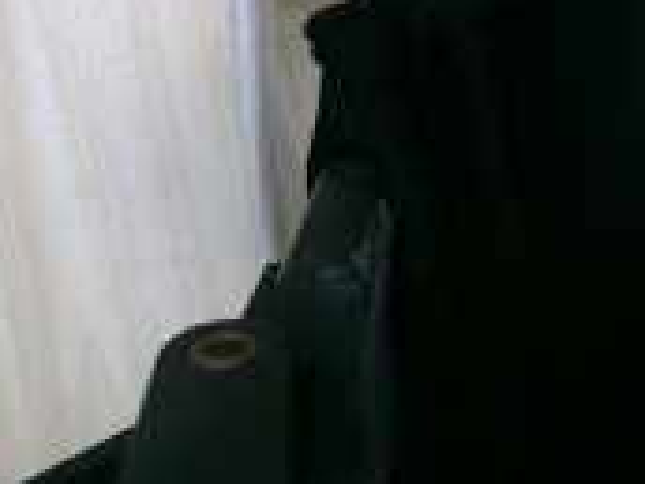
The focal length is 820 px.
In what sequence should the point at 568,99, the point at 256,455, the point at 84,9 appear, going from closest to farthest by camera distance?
the point at 256,455, the point at 568,99, the point at 84,9

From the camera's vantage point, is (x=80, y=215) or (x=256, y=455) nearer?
(x=256, y=455)

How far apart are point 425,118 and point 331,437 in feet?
0.115

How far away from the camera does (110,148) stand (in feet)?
0.875

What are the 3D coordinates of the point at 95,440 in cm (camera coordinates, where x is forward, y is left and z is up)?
(27.8, 7.0, -6.2)

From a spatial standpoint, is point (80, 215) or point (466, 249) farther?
point (80, 215)

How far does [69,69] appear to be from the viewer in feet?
0.865

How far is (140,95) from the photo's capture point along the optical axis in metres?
0.265

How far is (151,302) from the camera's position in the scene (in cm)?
27.3

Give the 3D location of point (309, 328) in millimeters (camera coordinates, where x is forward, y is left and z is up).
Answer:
(77, 1, -8)

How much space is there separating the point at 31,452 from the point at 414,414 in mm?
215

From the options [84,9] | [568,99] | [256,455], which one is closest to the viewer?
[256,455]

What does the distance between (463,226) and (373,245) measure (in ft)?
0.041

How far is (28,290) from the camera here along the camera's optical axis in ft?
0.895

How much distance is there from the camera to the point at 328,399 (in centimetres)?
7.9

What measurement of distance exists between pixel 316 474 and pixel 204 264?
0.193 meters

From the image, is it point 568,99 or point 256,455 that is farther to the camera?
point 568,99

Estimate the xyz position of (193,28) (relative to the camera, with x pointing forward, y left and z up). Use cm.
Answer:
(26.2, 4.0, 6.8)

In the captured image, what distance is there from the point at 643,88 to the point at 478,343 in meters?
0.033

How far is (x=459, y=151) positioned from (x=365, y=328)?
23 mm

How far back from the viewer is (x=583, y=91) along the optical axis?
82 millimetres

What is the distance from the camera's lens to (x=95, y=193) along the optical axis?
0.881 ft

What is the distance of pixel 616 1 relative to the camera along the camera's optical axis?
8.1 centimetres
